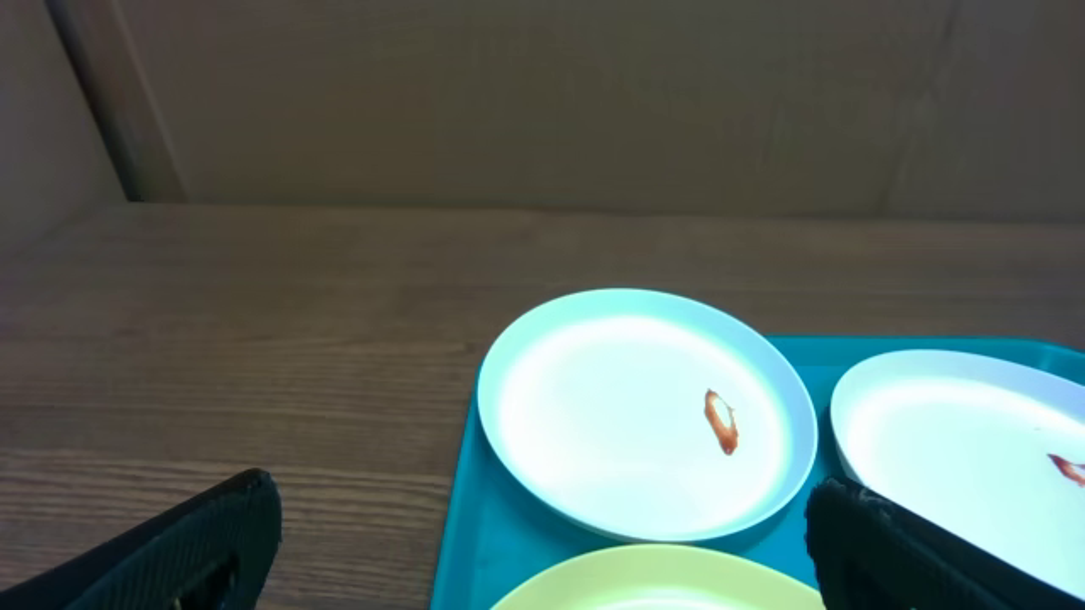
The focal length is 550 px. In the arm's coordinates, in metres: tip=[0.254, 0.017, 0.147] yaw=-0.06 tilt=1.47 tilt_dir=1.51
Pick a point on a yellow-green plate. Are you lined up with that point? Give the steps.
Yellow-green plate: at (662, 582)
Spot straight below the gripper: below the image
Gap right in the image ≈ 0.052 m
Gap up in the image ≈ 0.072 m
Image right, in the arm's axes = (cos(yaw), sin(yaw)) = (cos(-0.06), sin(-0.06)) = (0.998, -0.060)
Image up, in the arm's axes = (-sin(yaw), cos(yaw)) = (0.060, 0.998)
Move = gap right × image right + gap up × image up = 0.052 × (0.998, -0.060) + 0.072 × (0.060, 0.998) = (0.056, 0.069) m
New position = tip + move = (0.254, 0.017) + (0.056, 0.069) = (0.310, 0.086) m
Distance to move = √(0.056² + 0.069²) = 0.089 m
Lined up (within 0.02 m)? 0.089 ≥ 0.02, so no
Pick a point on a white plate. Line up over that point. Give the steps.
White plate: at (645, 412)
Spot straight below the gripper: below the image
Gap right in the image ≈ 0.061 m
Gap up in the image ≈ 0.180 m
Image right, in the arm's axes = (cos(yaw), sin(yaw)) = (cos(-0.06), sin(-0.06)) = (0.998, -0.060)
Image up, in the arm's axes = (-sin(yaw), cos(yaw)) = (0.060, 0.998)
Move = gap right × image right + gap up × image up = 0.061 × (0.998, -0.060) + 0.180 × (0.060, 0.998) = (0.072, 0.176) m
New position = tip + move = (0.254, 0.017) + (0.072, 0.176) = (0.326, 0.193) m
Distance to move = √(0.072² + 0.176²) = 0.190 m
Already lined up (within 0.02 m)? 0.190 ≥ 0.02, so no
